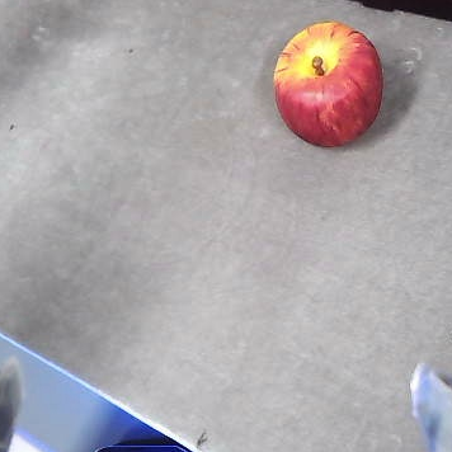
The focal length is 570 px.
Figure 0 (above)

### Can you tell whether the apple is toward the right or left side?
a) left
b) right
b) right

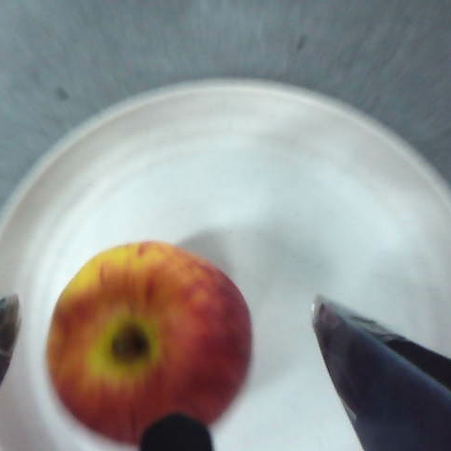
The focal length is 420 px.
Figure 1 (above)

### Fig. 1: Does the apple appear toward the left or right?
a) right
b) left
b) left

